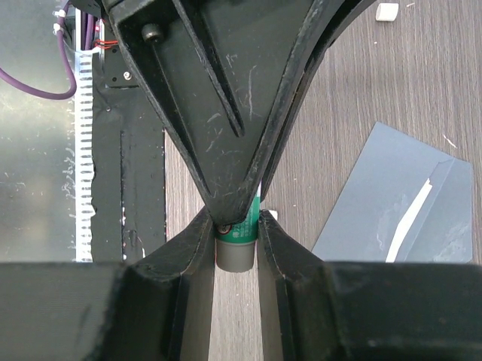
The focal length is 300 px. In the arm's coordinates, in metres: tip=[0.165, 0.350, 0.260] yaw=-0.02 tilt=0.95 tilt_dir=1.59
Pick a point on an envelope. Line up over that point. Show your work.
Envelope: at (392, 195)
Spot straight below the gripper: (236, 215)
Offset right in the picture ≈ 0.181 m
Offset up in the picture ≈ 0.016 m
Picture right, in the arm's axes = (cos(yaw), sin(yaw)) = (cos(-0.02), sin(-0.02)) = (1.000, -0.020)
Picture up, in the arm's axes = (-sin(yaw), cos(yaw)) = (0.020, 1.000)
Move = offset right × picture right + offset up × picture up = 0.181 × (1.000, -0.020) + 0.016 × (0.020, 1.000) = (0.181, 0.012) m
Goal = tip + move = (0.165, 0.350) + (0.181, 0.012) = (0.346, 0.362) m
Length of the move = √(0.181² + 0.012²) = 0.181 m
Lined up before the move (within 0.02 m)? 0.181 ≥ 0.02, so no
